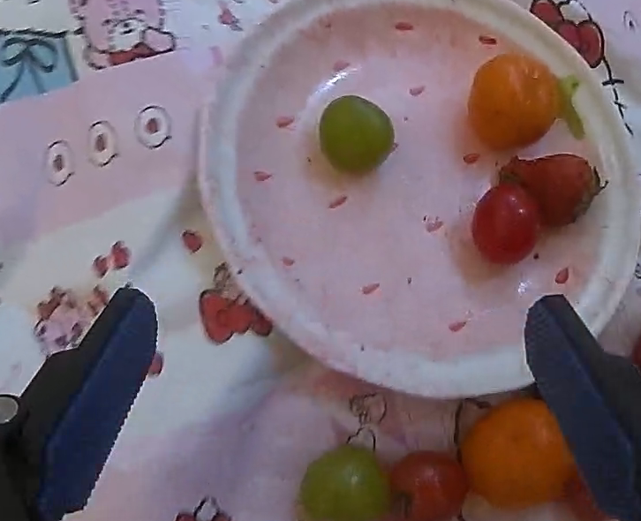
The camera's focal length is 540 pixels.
* **the pink plate located at (239, 198) camera range:** 20.5 centimeters
* **measured depth of point (530, 414):** 18.6 centimeters
* **depth at point (307, 235):** 22.0 centimeters
* **Distance (the pink plate located at (239, 198), point (426, 7)):** 13.7 centimeters
* **range point (307, 235) to point (242, 334):** 5.1 centimeters
* **camera depth of point (30, 68):** 20.6 centimeters
* **dist point (530, 23) to point (30, 68):** 24.4 centimeters
* **closer: point (242, 334) or point (530, 23):** Point (242, 334)
